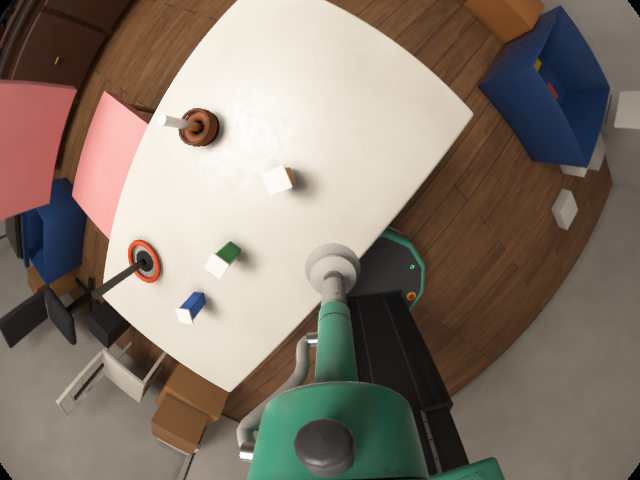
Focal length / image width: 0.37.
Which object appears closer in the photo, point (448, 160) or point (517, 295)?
point (448, 160)

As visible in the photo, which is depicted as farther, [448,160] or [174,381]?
[174,381]

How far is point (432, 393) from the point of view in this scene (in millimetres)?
530

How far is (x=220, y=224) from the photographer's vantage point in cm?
52.3

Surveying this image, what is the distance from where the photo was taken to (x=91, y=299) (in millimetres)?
1455

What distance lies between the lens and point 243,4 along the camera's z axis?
1.129 feet

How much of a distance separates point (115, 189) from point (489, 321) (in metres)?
2.47

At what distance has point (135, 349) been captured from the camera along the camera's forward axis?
1713 mm

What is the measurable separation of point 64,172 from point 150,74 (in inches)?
52.04

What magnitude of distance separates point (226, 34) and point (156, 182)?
0.41 m

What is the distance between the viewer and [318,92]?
1.398ft

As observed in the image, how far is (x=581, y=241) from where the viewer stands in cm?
122.1

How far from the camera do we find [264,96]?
43.0cm

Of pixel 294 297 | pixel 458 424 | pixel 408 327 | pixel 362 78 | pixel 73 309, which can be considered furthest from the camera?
pixel 458 424

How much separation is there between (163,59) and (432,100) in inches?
62.33

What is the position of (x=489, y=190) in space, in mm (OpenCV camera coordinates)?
(1037, -303, 1157)

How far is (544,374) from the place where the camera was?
1072 mm

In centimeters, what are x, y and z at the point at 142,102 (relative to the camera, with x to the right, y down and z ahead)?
(-114.7, -88.8, 102.6)

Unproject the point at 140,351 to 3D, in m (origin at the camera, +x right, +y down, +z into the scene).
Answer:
(-1.829, 1.136, 1.713)

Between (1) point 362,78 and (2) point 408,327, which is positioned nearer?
(1) point 362,78

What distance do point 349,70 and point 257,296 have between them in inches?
22.84

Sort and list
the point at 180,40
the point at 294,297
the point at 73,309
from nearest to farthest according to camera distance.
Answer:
the point at 294,297
the point at 180,40
the point at 73,309

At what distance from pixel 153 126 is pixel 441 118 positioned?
69.7cm
